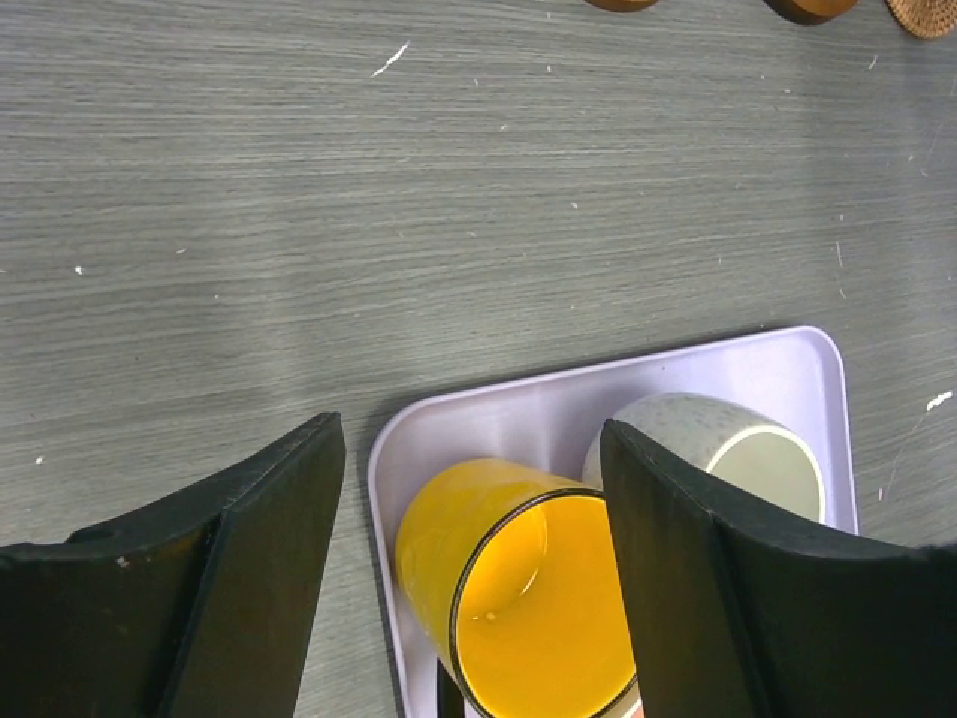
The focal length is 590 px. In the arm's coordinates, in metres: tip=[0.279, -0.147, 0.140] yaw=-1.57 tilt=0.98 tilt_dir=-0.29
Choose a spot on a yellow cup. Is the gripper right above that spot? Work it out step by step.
Yellow cup: at (506, 567)
Spot straight below the gripper: (362, 407)
Gap right in the image ≈ 0.067 m
Gap up in the image ≈ -0.075 m
Image right, in the arm's axes = (cos(yaw), sin(yaw)) = (cos(-1.57), sin(-1.57)) = (0.001, -1.000)
Image up, in the arm's axes = (-sin(yaw), cos(yaw)) = (1.000, 0.001)
Move = gap right * image right + gap up * image up = 0.067 * (0.001, -1.000) + (-0.075) * (1.000, 0.001) = (-0.075, -0.067) m
New position = tip + move = (0.279, -0.147) + (-0.075, -0.067) = (0.204, -0.214) m
Distance to move = sqrt((-0.075)^2 + (-0.067)^2) = 0.101 m
Lined up (within 0.02 m)? 0.101 >= 0.02, so no
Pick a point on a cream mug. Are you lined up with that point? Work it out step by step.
Cream mug: at (733, 442)
Spot straight below the gripper: (362, 407)
Gap right in the image ≈ 0.129 m
Gap up in the image ≈ -0.011 m
Image right, in the arm's axes = (cos(yaw), sin(yaw)) = (cos(-1.57), sin(-1.57)) = (0.001, -1.000)
Image up, in the arm's axes = (-sin(yaw), cos(yaw)) = (1.000, 0.001)
Move = gap right * image right + gap up * image up = 0.129 * (0.001, -1.000) + (-0.011) * (1.000, 0.001) = (-0.011, -0.129) m
New position = tip + move = (0.279, -0.147) + (-0.011, -0.129) = (0.268, -0.276) m
Distance to move = sqrt((-0.011)^2 + (-0.129)^2) = 0.129 m
Lined up (within 0.02 m)? 0.129 >= 0.02, so no
